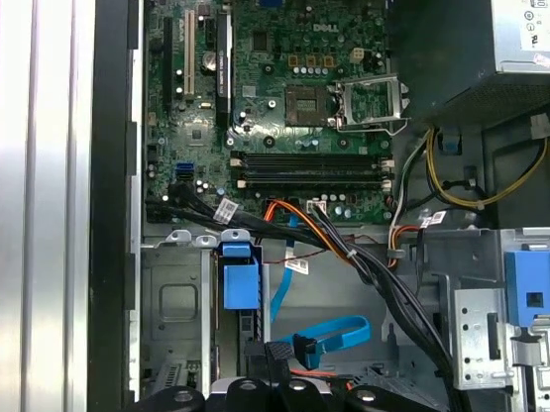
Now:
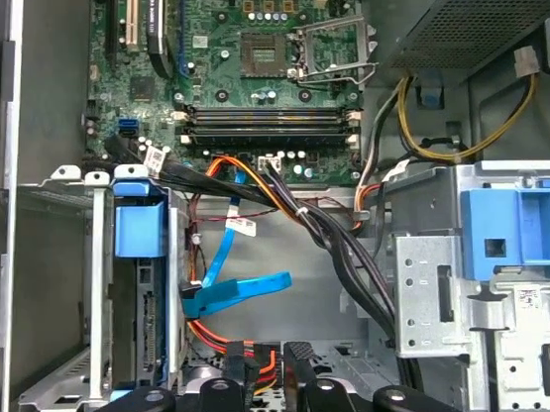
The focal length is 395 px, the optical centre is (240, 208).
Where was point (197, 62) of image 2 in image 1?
[247, 111]
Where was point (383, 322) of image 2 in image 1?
[436, 358]
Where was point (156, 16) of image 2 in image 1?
[225, 78]
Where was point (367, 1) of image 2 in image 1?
[395, 56]
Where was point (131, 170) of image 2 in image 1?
[235, 235]
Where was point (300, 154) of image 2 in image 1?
[341, 197]
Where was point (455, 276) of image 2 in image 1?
[501, 322]
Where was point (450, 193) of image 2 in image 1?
[494, 251]
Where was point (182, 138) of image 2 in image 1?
[239, 183]
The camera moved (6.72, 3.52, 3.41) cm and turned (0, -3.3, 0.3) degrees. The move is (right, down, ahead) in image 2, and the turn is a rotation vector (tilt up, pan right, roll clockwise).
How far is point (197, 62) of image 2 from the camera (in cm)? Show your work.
In image 1: (247, 111)
Lens distortion: small
With the camera's turn undone = (247, 111) rotated by (0, 3.3, -0.3) degrees = (269, 111)
Disparity in x = 269 - 197 = 72 px
Pixels from centre = 269 - 240 = 29 px
Depth = (focal length * move right - pixels from centre * move ahead) / disparity = (395 * 6.72 - 29 * 3.41) / 72 = (2654.4 - 98.89) / 72 = 2555.51 / 72 = 35.5 cm
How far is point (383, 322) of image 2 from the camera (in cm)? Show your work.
In image 1: (436, 358)
Lens distortion: small
With the camera's turn undone = (436, 358) rotated by (0, 3.3, -0.3) degrees = (466, 362)
Disparity in x = 466 - 383 = 83 px
Pixels from centre = 466 - 240 = 226 px
Depth = (focal length * move right - pixels from centre * move ahead) / disparity = (395 * 6.72 - 226 * 3.41) / 83 = (2654.4 - 770.66) / 83 = 1883.74 / 83 = 22.7 cm
